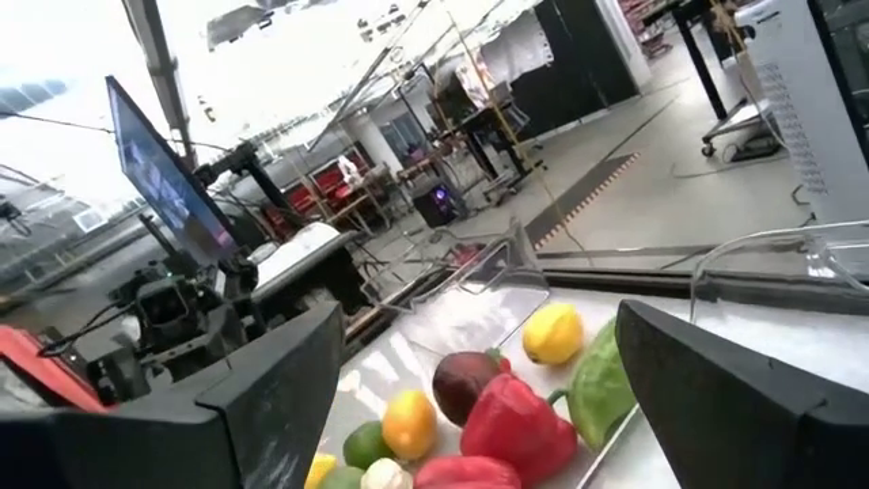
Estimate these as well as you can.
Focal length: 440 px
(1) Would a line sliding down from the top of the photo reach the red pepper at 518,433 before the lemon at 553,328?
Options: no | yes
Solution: no
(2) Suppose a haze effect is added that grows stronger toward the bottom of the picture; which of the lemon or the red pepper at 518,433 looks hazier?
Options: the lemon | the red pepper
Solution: the red pepper
